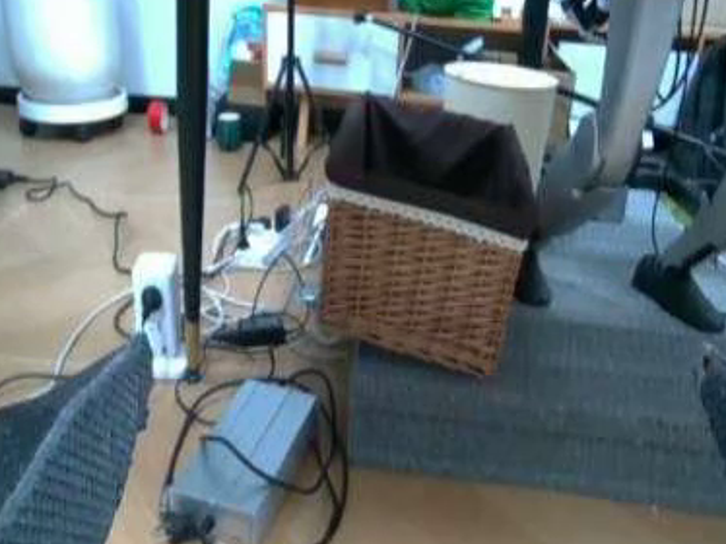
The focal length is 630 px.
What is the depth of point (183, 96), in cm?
93.2
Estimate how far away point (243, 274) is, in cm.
150.3
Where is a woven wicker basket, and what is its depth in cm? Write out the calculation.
Location: (420, 284)
Edge pixels: (324, 259), (508, 307)
Size in pixels = sqrt((508 - 324)^2 + (307 - 259)^2) = 190 px
Physical size ≈ 28.5 cm
Depth = focal length * physical size / size in pixels = 630 * 28.5 / 190 = 94.5 cm
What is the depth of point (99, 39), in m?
2.203
